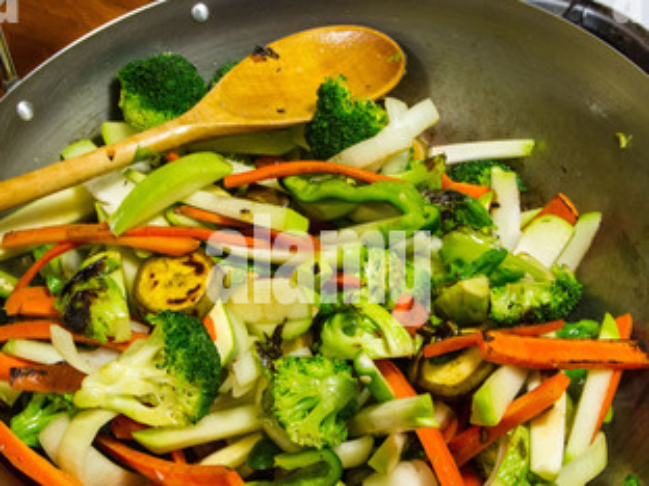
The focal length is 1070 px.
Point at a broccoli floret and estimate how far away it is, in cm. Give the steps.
Position in the image: (159, 374)
Endpoints: (78, 406), (217, 349)
Size in the image = sqrt((217 - 78)**2 + (406 - 349)**2) = 150 px
Real size ~ 6.3 cm
Depth = focal length * real size / size in the image = 1070 * 6.3 / 150 = 44.9 cm
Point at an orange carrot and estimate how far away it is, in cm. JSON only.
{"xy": [444, 474], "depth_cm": 43.8}
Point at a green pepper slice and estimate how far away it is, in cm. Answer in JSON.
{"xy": [288, 484], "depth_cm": 44.3}
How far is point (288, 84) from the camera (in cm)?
52.9
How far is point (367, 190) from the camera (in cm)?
49.1
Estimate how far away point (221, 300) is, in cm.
48.7
